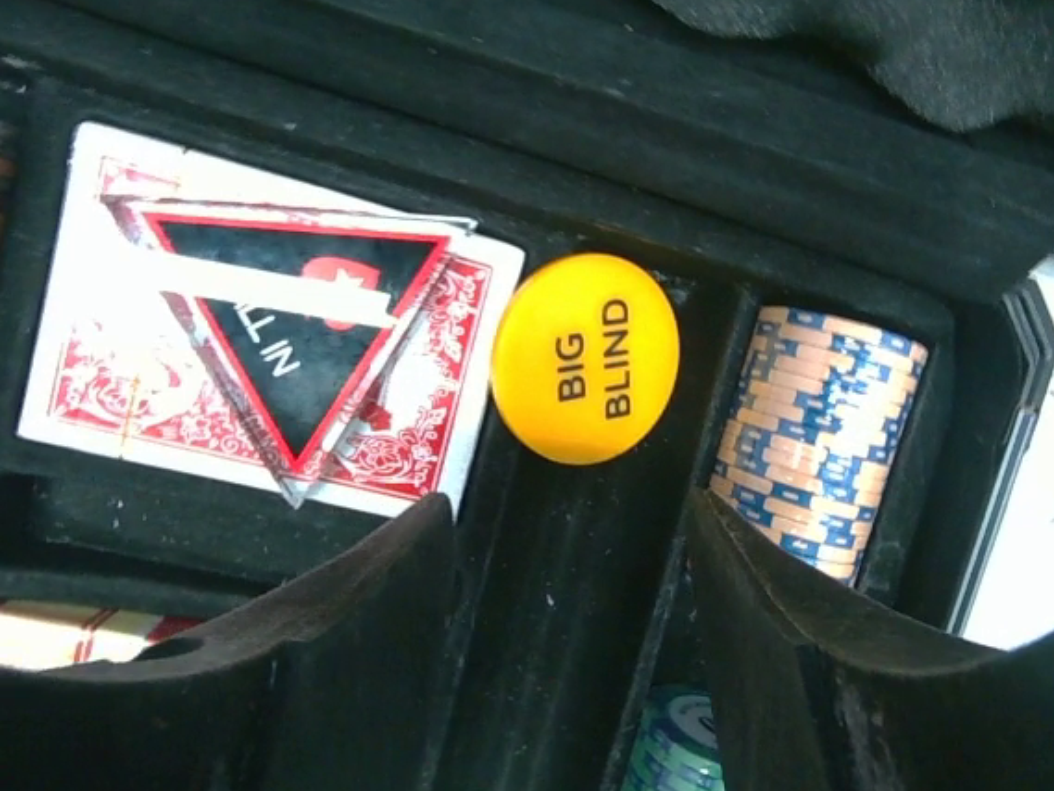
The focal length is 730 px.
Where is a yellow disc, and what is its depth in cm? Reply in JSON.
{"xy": [586, 345], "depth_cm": 16.4}
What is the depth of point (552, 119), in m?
0.129
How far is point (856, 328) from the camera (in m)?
0.152
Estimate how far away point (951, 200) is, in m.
0.138
